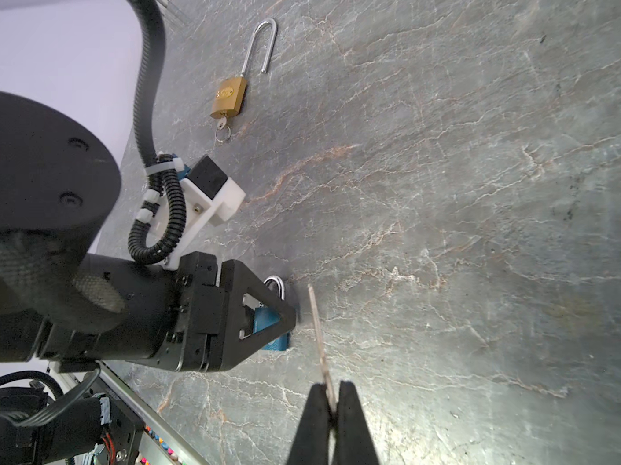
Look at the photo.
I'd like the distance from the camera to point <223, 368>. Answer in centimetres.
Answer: approx. 18.6 cm
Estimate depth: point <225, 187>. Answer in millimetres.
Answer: approx. 239 mm
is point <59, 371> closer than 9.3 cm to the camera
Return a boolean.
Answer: false
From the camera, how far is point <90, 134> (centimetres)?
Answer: approx. 13.5 cm
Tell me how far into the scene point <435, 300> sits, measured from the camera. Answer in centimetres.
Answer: approx. 19.4 cm
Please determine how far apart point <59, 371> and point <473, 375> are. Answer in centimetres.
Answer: approx. 22.6 cm
